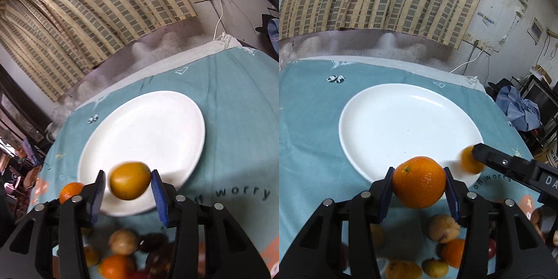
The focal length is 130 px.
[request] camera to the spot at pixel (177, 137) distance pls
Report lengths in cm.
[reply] Looks like 21.0 centimetres.
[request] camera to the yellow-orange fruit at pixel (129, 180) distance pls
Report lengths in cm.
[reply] Looks like 10.3 centimetres.
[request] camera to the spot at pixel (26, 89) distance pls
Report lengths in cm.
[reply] Looks like 106.4 centimetres.
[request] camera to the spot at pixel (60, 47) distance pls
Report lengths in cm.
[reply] Looks like 65.8 centimetres.
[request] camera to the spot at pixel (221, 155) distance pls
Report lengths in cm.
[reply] Looks like 15.2 centimetres.
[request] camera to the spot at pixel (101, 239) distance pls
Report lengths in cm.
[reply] Looks like 16.4 centimetres.
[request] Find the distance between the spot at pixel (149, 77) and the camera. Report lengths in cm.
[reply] The spot at pixel (149, 77) sits about 40.3 centimetres away.
